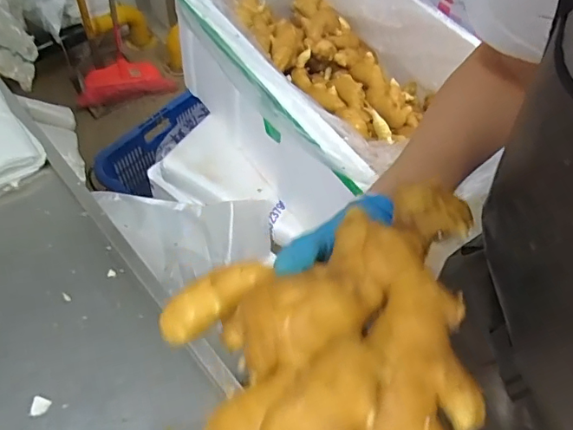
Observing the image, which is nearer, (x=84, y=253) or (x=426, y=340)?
(x=426, y=340)

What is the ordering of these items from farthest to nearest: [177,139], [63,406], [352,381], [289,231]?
[177,139], [289,231], [63,406], [352,381]

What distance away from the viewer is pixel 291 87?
64.8cm

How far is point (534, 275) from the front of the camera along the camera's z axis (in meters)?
0.31

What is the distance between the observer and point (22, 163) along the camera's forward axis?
0.70 metres

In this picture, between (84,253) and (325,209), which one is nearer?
(84,253)

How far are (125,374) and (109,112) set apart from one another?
172.5 centimetres

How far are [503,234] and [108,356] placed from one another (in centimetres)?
46.2

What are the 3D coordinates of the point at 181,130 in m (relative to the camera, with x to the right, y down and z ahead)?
(-0.203, -0.166, 0.944)

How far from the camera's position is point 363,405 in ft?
0.81

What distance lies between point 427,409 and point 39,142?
2.179 feet

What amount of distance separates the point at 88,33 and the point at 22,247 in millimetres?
1511

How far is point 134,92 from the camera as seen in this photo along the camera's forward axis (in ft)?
6.50

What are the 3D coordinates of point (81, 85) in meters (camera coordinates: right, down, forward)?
(-0.857, -0.545, 2.025)

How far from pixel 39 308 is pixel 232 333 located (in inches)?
14.51

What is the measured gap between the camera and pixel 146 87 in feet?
6.38

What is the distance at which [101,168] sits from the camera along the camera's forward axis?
4.485 ft

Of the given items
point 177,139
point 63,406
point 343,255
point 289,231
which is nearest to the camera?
point 343,255

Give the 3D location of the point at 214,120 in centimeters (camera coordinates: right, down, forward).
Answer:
(-13.7, -18.2, 92.7)

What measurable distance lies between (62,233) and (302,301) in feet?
1.60

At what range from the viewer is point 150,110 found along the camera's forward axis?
207.5 centimetres

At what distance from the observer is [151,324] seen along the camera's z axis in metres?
0.61

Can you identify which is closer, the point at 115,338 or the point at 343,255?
the point at 343,255
